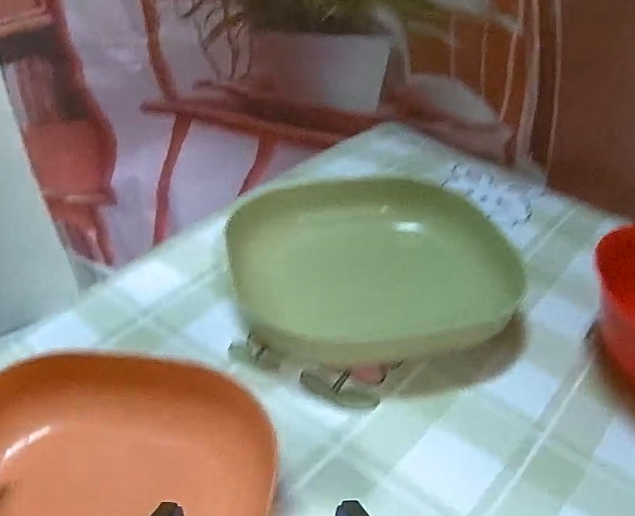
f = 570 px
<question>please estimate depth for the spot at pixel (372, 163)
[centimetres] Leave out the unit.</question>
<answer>47.2</answer>
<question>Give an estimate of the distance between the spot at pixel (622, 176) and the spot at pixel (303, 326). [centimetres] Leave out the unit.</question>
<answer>32.1</answer>
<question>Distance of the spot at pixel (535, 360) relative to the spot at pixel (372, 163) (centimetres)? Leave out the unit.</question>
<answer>23.6</answer>
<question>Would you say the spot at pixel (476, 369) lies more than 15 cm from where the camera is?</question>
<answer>yes</answer>
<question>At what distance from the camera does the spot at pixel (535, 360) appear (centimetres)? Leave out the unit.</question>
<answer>28.4</answer>
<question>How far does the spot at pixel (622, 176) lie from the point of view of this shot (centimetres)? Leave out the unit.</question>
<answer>44.5</answer>
